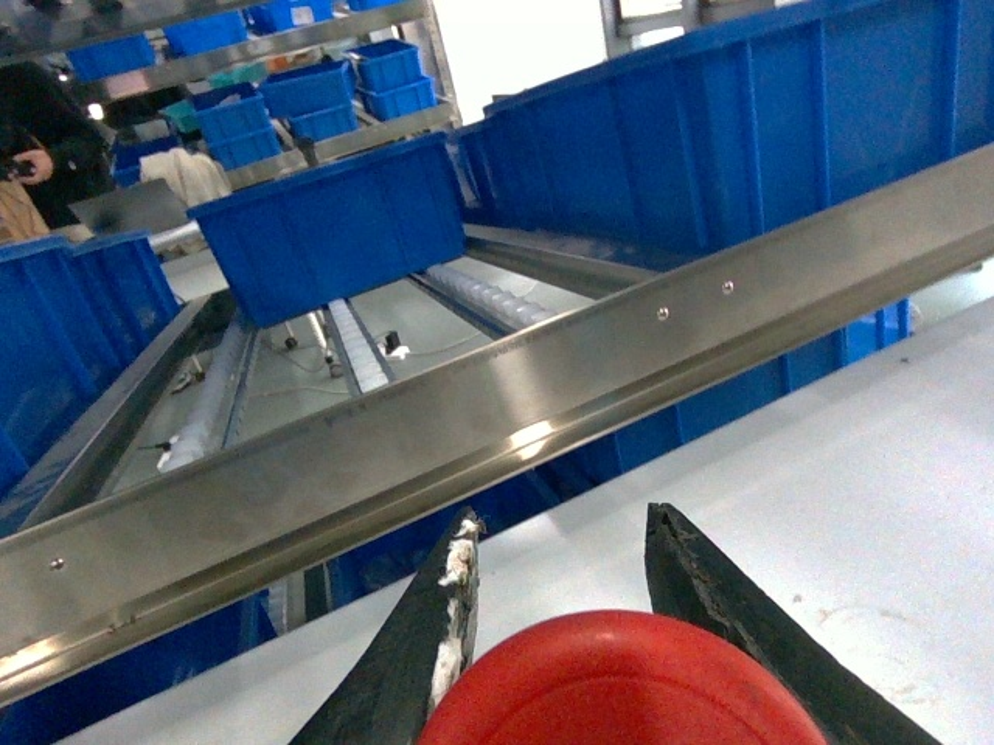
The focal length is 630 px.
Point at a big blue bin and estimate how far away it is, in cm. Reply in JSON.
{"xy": [316, 236], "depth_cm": 80.8}
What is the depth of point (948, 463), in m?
0.465
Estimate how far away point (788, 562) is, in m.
0.422
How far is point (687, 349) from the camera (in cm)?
46.2
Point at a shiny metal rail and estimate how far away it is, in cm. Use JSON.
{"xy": [112, 575], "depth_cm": 36.6}
